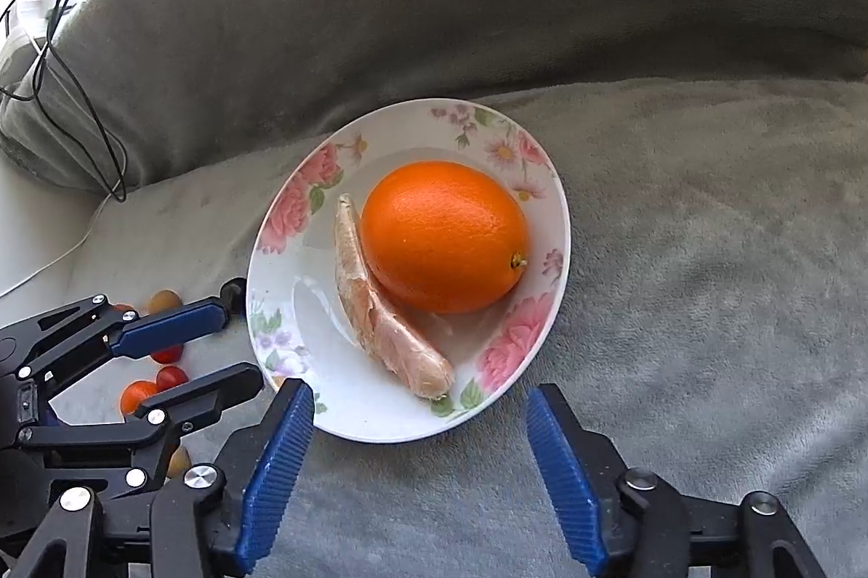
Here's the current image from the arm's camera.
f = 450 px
The flowered white plate seen at (298, 324) and the large orange seen at (443, 232) differ in depth, and the closer of them is the large orange.
From the image, the width of the large orange seen at (443, 232) is estimated at 7 cm.
